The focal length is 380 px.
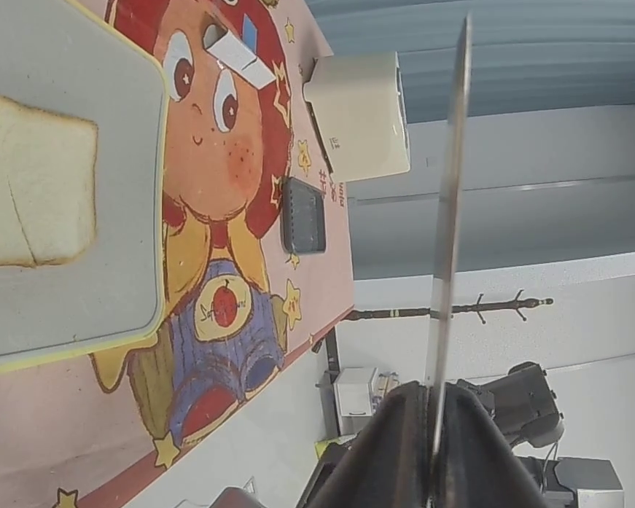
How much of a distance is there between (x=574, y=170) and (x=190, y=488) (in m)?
3.118

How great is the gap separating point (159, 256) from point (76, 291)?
79 millimetres

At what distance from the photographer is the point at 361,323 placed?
10.185ft

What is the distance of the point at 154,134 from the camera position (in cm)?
27.2

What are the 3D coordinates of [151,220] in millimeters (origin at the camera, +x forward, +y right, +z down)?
(273, -121, -21)

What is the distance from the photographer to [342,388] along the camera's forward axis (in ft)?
9.837

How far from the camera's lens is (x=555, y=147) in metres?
2.456

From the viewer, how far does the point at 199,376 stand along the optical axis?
322 mm

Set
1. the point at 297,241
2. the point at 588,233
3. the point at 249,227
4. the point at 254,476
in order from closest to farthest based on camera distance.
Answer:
the point at 249,227, the point at 297,241, the point at 254,476, the point at 588,233

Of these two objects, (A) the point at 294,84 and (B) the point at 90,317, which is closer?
(B) the point at 90,317

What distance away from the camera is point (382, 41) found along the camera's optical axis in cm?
160.2

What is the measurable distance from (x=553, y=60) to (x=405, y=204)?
5.020ft

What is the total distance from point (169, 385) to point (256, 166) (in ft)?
0.854

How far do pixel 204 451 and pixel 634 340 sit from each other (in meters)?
3.101

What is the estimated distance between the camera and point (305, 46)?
625 millimetres

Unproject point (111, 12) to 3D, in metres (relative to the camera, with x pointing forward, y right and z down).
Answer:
(0.219, -0.149, -0.154)

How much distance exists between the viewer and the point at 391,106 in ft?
1.975

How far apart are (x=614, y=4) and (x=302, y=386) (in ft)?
9.726

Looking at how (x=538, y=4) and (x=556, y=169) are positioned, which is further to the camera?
(x=556, y=169)

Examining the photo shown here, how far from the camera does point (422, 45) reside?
162.1cm

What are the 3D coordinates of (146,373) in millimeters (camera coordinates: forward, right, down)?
(262, -120, 84)

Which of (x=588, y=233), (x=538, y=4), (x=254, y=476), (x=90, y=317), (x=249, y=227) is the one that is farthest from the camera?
(x=588, y=233)
